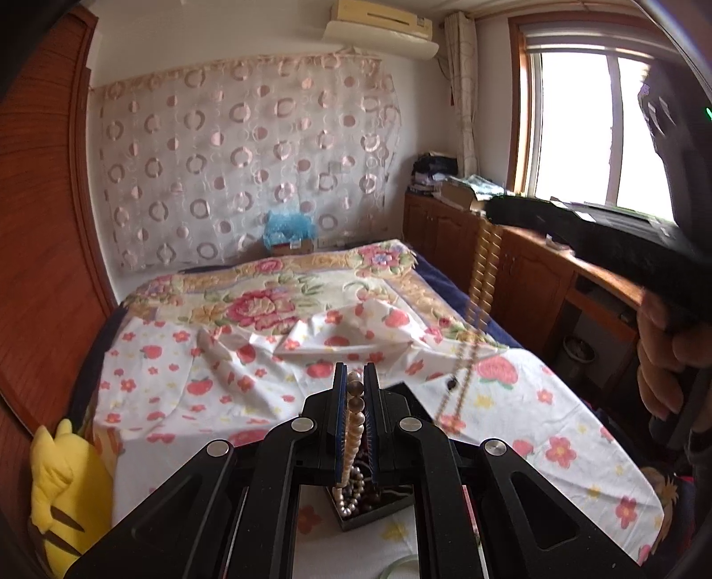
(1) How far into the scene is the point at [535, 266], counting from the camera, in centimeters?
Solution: 118.3 centimeters
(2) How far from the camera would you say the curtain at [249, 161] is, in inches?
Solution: 62.4 inches
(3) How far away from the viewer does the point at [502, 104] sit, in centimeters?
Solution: 137.4 centimeters
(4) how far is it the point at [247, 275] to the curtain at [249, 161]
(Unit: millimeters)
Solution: 940 millimeters
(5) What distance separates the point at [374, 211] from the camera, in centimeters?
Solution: 209.4 centimeters
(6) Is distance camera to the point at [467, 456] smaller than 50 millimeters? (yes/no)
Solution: no
